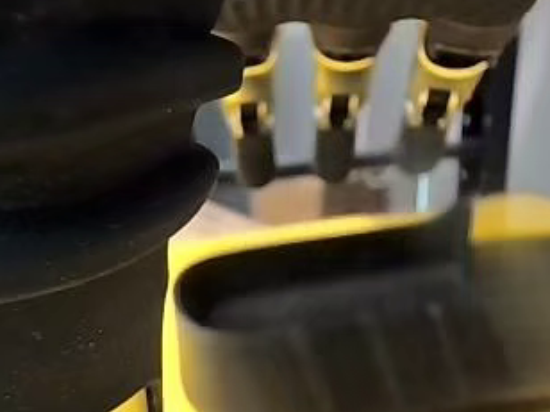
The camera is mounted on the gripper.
Compute the depth of the surface at (431, 357) in camera coordinates. A rough figure will do. -> approximately 0.19 m
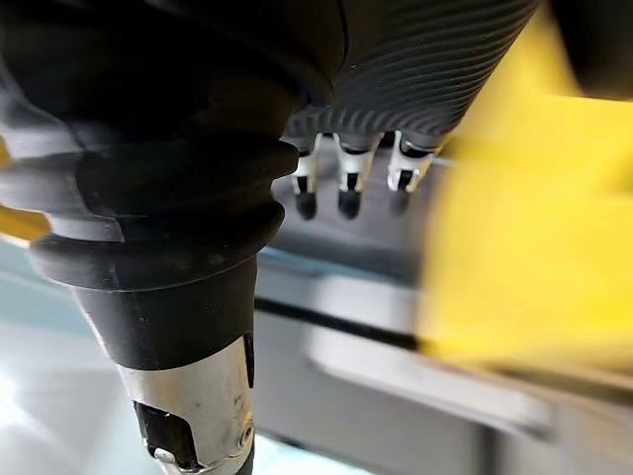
Compute the depth of the surface at (218, 289) in camera coordinates. A rough figure will do. -> approximately 0.07 m
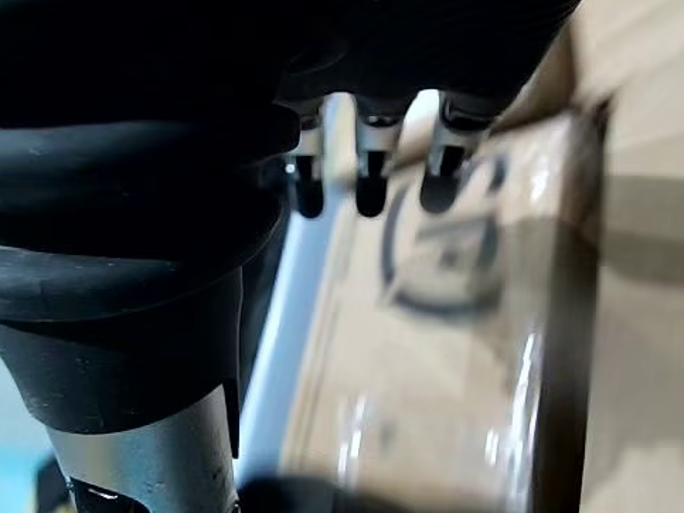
Compute the depth of the surface at (671, 237) in camera coordinates. A rough figure will do. -> approximately 0.14 m
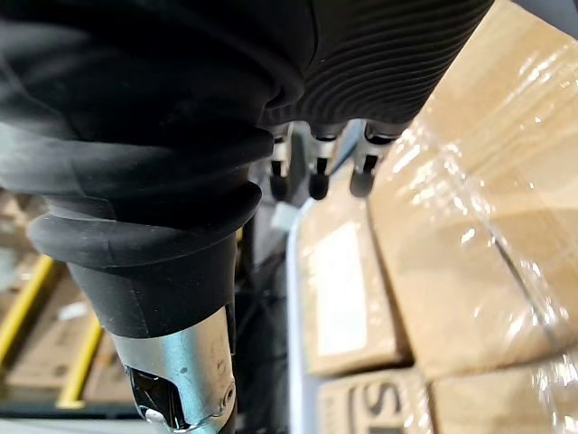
Compute the depth of the surface at (415, 77) in camera coordinates. A rough figure will do. -> approximately 0.08 m
